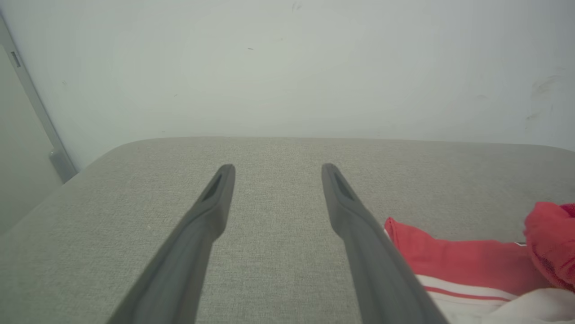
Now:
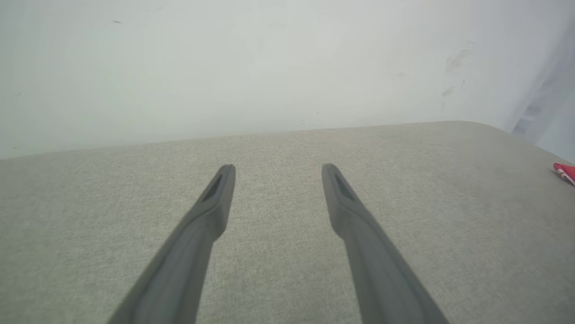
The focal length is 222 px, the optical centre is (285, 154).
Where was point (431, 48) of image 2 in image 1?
[515, 73]
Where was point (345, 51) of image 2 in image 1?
[427, 73]
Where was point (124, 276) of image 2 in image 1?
[279, 209]
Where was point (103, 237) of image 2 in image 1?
[260, 187]
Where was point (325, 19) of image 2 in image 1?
[410, 46]
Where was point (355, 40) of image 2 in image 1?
[437, 64]
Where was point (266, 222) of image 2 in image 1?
[364, 195]
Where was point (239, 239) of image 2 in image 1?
hidden
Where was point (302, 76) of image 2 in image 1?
[383, 94]
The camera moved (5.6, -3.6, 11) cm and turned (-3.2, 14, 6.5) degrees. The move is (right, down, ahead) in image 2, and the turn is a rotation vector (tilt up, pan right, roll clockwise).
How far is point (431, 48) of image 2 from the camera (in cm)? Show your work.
Same point in image 1: (515, 73)
Lens distortion: too large to triangulate
Depth: about 57.3 cm
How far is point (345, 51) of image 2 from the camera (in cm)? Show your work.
Same point in image 1: (427, 73)
Lens distortion: small
Without the rotation = (427, 73) rotated by (3.2, -14, -6.5) degrees = (353, 57)
Parallax in x = 353 - 345 = 8 px, too small to triangulate
Depth: about 51.7 cm
